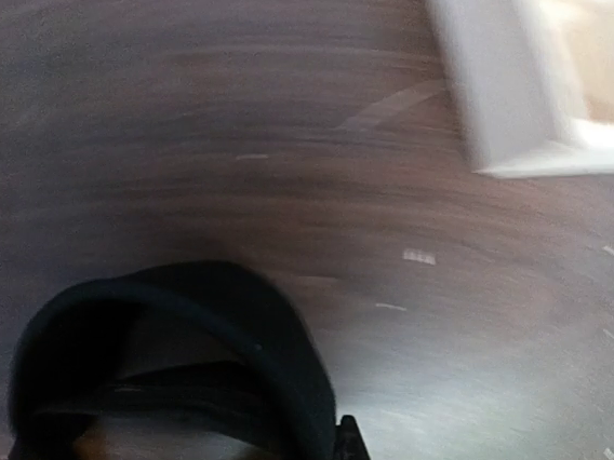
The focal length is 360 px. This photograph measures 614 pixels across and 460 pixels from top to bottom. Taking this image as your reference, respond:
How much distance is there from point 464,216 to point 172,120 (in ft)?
0.39

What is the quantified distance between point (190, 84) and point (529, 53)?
0.12 m

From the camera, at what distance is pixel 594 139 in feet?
0.28

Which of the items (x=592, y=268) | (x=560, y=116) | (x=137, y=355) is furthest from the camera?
(x=592, y=268)

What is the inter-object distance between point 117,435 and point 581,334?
217 mm

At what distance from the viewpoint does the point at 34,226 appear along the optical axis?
11.4cm

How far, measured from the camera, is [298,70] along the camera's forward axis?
0.13 m

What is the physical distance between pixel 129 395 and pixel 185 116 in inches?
4.05

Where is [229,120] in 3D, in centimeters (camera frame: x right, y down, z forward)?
(-2.8, -4.0, 12.6)

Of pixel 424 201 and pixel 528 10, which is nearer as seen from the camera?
pixel 528 10

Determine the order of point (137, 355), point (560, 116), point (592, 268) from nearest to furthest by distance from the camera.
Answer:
point (560, 116) → point (137, 355) → point (592, 268)

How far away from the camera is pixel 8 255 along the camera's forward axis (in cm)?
11.2

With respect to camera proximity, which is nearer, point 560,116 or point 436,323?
point 560,116

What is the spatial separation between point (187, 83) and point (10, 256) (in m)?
0.10

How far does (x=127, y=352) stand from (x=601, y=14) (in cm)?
25.9

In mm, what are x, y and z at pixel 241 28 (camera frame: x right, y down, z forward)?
(-27, -80, 129)

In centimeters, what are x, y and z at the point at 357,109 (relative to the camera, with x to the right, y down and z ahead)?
(1.9, -4.6, 13.3)

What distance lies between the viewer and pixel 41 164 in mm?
116

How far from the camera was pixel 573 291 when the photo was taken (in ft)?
0.47

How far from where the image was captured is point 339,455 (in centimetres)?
7.0

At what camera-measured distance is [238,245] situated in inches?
4.89

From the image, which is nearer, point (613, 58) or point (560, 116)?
point (560, 116)

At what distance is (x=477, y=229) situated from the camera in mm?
137
